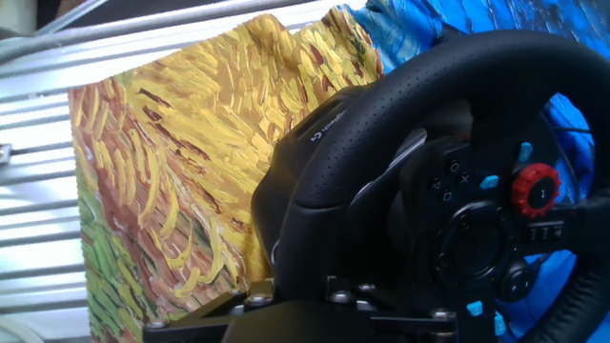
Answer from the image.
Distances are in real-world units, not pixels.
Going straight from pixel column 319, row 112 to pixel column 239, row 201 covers 0.144 m.
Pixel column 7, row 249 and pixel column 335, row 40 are 0.475 m apart.
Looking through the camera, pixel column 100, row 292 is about 0.490 m away.
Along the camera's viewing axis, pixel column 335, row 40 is 0.540 m out.
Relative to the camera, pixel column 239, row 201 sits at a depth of 0.499 m.
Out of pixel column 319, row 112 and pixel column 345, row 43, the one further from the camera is pixel column 345, row 43.
